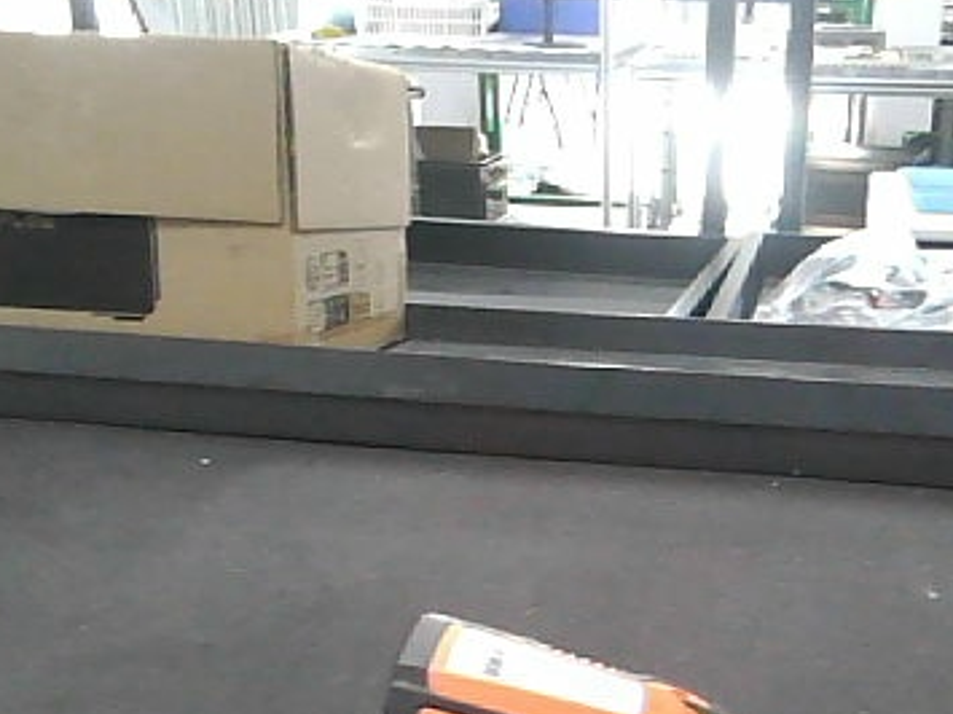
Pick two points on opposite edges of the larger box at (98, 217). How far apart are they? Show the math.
Real span ≈ 22.2 cm
Edge pixels: (94, 326), (106, 39)
Span in the image = √((106 - 94)² + (326 - 39)²) = 287 px
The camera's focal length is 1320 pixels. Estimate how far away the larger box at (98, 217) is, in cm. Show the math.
Depth = focal length × real span / span in the image = 1320 × 22.2 / 287 = 102.1 cm
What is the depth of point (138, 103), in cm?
100.0
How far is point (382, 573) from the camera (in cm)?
84.6
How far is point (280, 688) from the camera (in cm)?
71.7
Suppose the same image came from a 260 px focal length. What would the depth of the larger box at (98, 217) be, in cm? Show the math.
Depth = focal length × real span / span in the image = 260 × 22.2 / 287 = 20.1 cm
